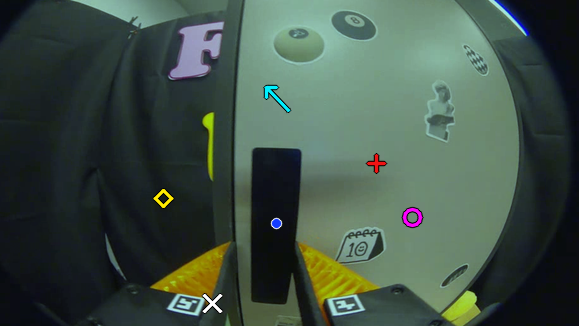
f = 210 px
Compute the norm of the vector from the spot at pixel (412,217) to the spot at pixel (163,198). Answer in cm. 67.0
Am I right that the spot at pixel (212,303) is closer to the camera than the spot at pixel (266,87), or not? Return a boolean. true
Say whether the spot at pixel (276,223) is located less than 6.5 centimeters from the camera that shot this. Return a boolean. false
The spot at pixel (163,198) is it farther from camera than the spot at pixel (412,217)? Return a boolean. true
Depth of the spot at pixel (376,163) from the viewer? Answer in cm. 14.1
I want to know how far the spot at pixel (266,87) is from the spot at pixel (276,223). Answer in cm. 11.1
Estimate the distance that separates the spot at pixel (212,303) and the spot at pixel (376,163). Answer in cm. 14.1
